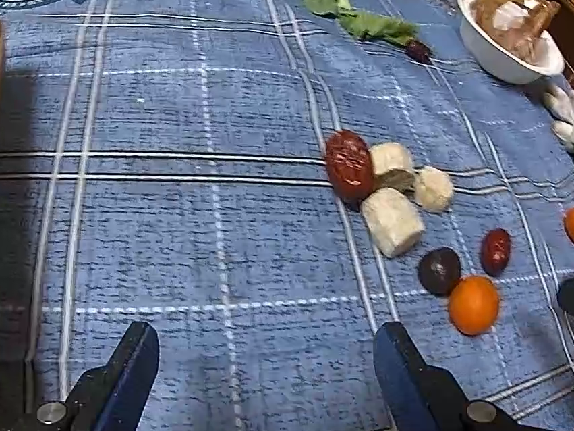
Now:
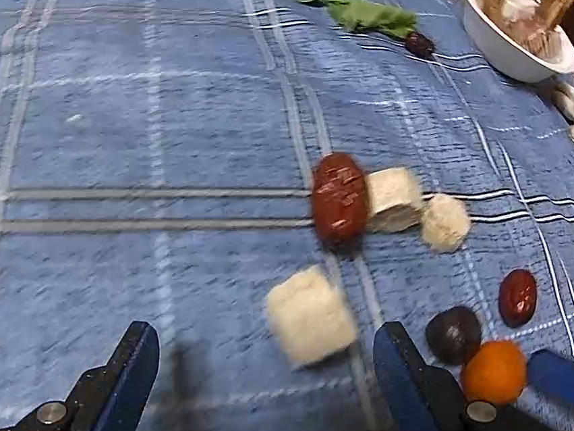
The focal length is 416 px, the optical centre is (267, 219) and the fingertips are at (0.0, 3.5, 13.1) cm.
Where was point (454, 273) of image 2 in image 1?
[441, 229]
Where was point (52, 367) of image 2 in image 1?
[130, 277]
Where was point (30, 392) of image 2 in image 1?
[111, 296]
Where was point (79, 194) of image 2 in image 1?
[149, 155]
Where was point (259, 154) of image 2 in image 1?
[286, 132]
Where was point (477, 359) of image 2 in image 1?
[458, 287]
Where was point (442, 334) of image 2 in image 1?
[429, 268]
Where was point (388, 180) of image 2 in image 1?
[386, 151]
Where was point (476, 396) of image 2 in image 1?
[457, 322]
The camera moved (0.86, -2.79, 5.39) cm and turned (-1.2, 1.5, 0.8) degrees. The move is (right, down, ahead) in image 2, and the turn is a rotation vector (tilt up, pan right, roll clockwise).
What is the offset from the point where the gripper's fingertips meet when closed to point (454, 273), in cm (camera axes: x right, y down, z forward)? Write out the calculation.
Same point in image 1: (441, 229)
Lens distortion: too large to triangulate
Depth by eye ~ 19.3 cm
Right of the camera ~ 9.4 cm
Down from the camera ~ 2.7 cm
From the fingertips = (right, down, depth) - fingertips = (9.4, 2.7, 19.3) - (0.0, 3.5, 13.1) = (9.4, -0.8, 6.2) cm
Between the fingers? no
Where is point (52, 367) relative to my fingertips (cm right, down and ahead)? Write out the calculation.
Same point in image 1: (130, 277)
Lens distortion: too large to triangulate
Depth by eye ~ 12.1 cm
Right of the camera ~ -7.3 cm
Down from the camera ~ 5.0 cm
From the fingertips = (right, down, depth) - fingertips = (-7.3, 5.0, 12.1) - (0.0, 3.5, 13.1) = (-7.3, 1.5, -1.0) cm
Between the fingers? no
